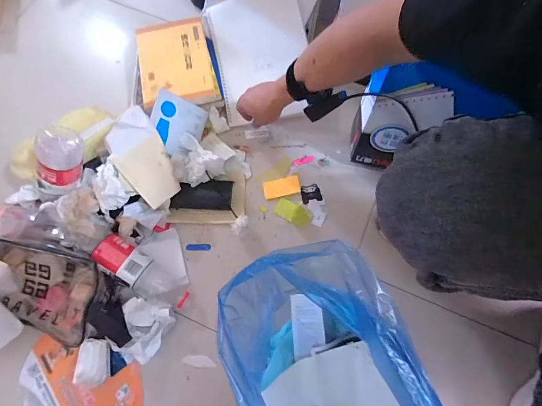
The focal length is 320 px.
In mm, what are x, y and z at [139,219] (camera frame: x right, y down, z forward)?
(-239, 29, 601)

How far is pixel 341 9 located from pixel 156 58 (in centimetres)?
37.4

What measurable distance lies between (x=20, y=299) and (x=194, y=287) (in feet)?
0.895

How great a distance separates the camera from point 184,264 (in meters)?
0.629

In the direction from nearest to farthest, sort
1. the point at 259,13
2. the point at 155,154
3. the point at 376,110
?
the point at 376,110 < the point at 155,154 < the point at 259,13

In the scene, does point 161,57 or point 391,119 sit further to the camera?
point 161,57

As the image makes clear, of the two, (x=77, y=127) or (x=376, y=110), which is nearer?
(x=376, y=110)

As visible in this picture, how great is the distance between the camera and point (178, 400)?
22.34 inches

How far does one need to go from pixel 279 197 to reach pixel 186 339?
311 mm

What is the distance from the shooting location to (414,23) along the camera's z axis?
12.06 inches

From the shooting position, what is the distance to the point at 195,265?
0.630 meters

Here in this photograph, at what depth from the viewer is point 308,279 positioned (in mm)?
440

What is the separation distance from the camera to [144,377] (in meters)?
0.575

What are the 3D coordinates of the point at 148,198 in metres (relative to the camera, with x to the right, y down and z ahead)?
(-0.218, -0.009, 0.580)

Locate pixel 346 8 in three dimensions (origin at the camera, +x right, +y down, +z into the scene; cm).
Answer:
(14.0, -35.7, 56.7)

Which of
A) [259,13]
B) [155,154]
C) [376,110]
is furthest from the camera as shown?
[259,13]

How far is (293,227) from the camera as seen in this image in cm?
64.3

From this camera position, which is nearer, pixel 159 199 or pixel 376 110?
pixel 376 110

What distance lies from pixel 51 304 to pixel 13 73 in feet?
1.713

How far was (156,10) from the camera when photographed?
748 millimetres

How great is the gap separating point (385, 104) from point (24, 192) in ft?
2.110

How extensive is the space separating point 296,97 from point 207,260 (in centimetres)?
34.9

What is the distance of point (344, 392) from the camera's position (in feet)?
1.355
